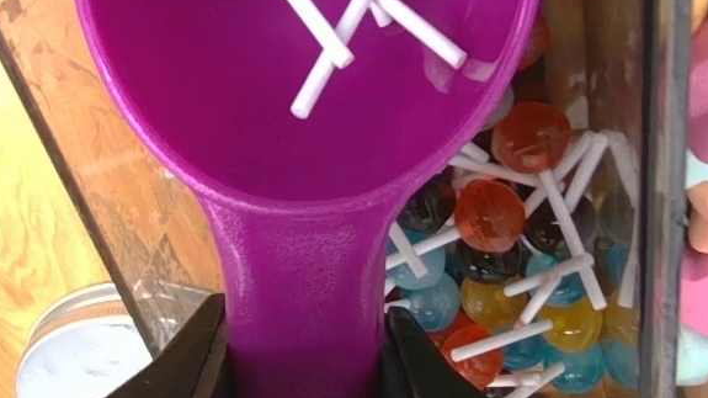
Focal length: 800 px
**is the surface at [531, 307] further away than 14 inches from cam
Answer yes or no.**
no

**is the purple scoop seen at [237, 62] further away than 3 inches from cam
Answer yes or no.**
yes

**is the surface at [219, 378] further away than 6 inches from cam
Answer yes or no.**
no

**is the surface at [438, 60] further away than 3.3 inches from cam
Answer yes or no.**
yes

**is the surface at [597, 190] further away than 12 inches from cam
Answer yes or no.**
no

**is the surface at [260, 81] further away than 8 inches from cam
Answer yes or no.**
no

